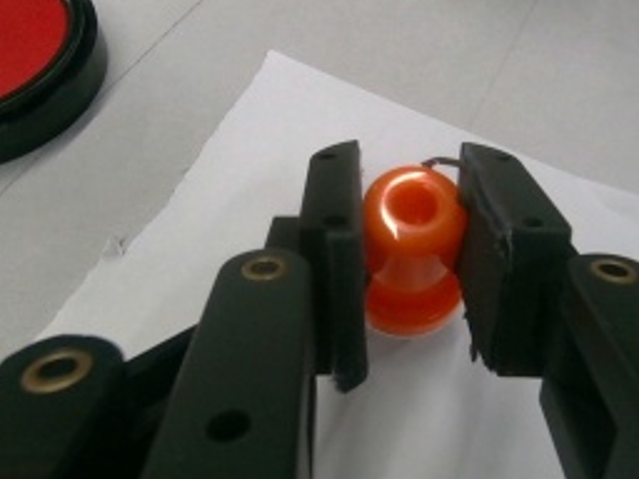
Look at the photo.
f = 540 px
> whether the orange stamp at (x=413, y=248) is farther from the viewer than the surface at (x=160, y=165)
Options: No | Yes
No
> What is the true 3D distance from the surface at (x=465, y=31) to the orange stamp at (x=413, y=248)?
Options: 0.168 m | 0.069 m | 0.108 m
0.108 m
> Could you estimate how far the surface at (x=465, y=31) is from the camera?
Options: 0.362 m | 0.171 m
0.171 m
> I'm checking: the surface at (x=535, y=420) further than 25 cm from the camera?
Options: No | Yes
No
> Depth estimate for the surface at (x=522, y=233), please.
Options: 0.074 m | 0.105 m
0.074 m
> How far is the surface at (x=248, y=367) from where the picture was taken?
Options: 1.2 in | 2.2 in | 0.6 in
2.2 in
